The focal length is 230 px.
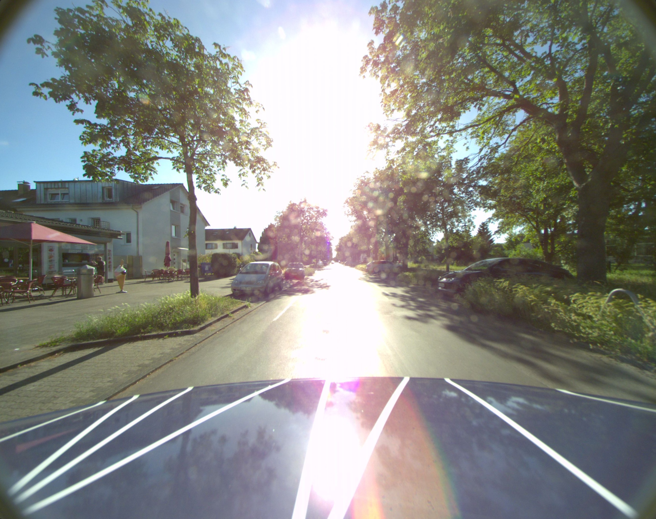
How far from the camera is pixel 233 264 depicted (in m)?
21.4

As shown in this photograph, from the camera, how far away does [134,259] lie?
766 inches

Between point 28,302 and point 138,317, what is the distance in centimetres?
598

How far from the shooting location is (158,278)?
806 inches

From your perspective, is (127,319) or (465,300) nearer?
(127,319)

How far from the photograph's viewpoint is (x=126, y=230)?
2024cm

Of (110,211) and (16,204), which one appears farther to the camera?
(16,204)

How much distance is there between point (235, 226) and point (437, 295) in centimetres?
5149

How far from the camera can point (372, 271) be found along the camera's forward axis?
30433mm

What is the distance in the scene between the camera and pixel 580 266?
21.8 ft

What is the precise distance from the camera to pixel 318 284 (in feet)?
52.5

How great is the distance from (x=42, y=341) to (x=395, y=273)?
2178 centimetres

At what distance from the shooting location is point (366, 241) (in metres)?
42.5

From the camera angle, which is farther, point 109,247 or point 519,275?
point 109,247

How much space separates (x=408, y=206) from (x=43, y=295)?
61.6ft

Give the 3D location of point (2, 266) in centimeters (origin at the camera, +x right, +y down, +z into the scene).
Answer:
(-1478, 20, 1041)

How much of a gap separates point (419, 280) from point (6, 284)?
18.2m

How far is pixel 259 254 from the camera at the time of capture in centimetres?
5376

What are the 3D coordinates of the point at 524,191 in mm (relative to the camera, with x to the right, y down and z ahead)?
(13803, -4997, 16324)

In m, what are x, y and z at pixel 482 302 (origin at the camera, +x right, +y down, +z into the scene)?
(4.44, 1.16, 6.66)

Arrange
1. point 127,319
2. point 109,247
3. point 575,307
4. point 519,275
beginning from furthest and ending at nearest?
point 109,247 > point 519,275 > point 127,319 > point 575,307

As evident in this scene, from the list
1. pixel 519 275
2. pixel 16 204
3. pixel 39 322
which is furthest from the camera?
pixel 16 204

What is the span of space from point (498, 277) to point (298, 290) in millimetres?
9460
